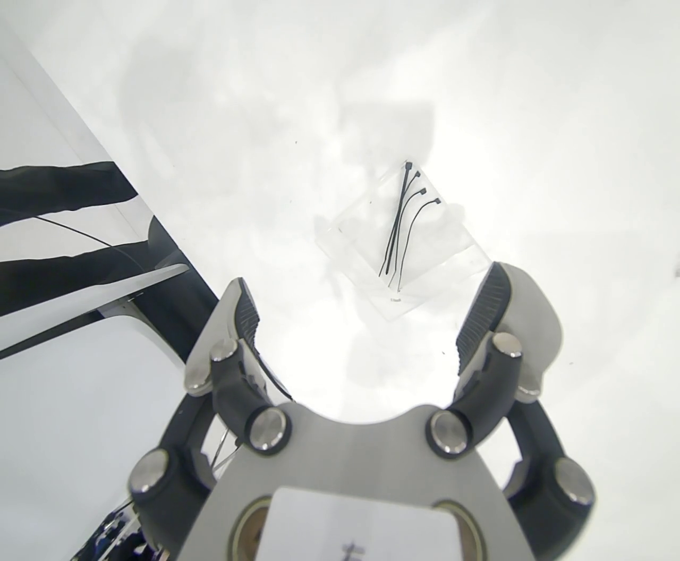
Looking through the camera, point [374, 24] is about 15 centimeters away.
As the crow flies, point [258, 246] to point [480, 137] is 22 centimeters.
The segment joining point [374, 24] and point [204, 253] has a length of 26 centimeters.
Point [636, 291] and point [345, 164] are 24 centimeters apart.
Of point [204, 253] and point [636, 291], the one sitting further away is point [204, 253].
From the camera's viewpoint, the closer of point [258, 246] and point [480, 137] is point [480, 137].
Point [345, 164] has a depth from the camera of 19 centimeters.
